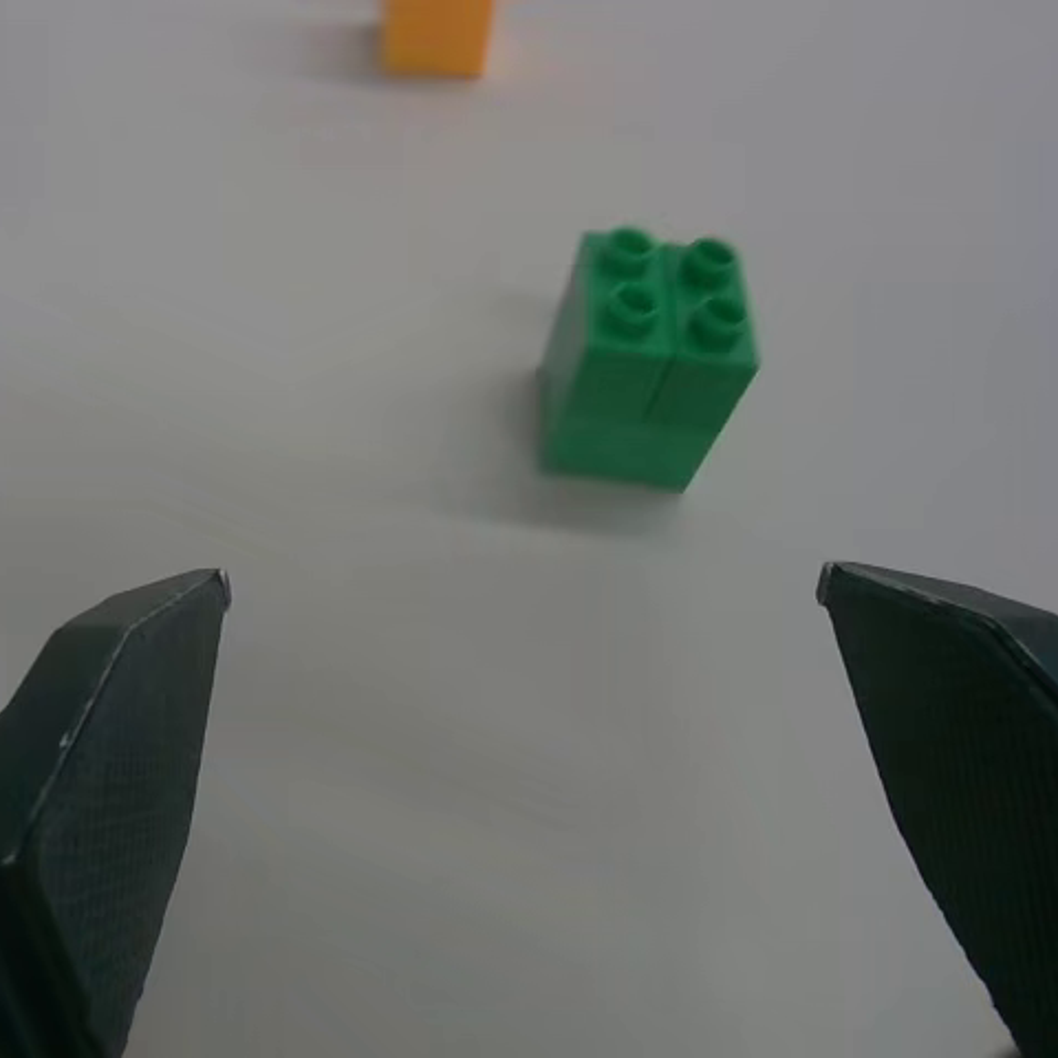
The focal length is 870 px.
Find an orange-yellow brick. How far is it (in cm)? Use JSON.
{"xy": [426, 34], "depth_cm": 23.6}
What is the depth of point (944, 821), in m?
0.078
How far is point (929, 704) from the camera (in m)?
0.080
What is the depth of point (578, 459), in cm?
16.9
